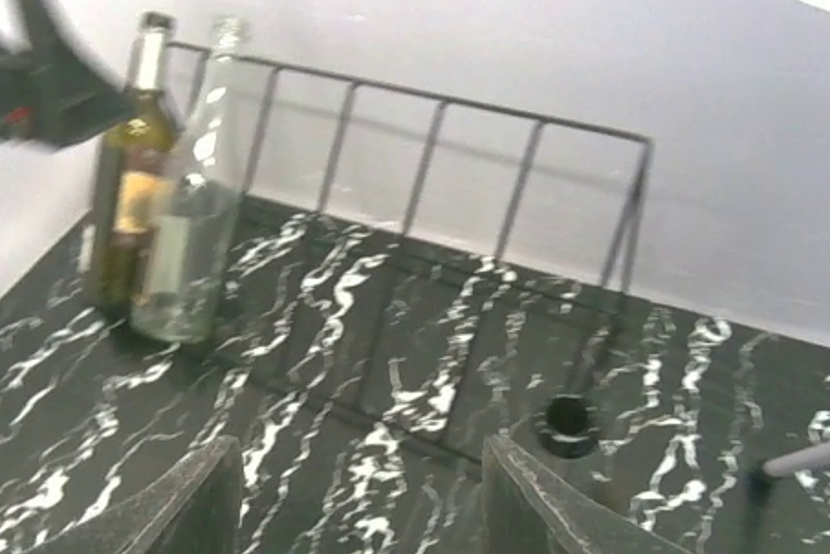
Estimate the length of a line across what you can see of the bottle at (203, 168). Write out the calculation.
True size ≈ 30.2 cm
Edge pixels: (167, 339), (236, 19)
Size in pixels = √((236 - 167)² + (339 - 19)²) = 327 px
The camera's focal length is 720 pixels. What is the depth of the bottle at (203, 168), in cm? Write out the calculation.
Distance from the camera = focal length · true size / size in pixels = 720 · 30.2 / 327 = 66.5 cm
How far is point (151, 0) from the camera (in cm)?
73.2
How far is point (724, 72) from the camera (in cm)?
51.8
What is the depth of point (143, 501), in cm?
10.6
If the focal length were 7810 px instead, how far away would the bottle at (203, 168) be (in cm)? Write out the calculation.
Distance from the camera = focal length · true size / size in pixels = 7810 · 30.2 / 327 = 721.3 cm
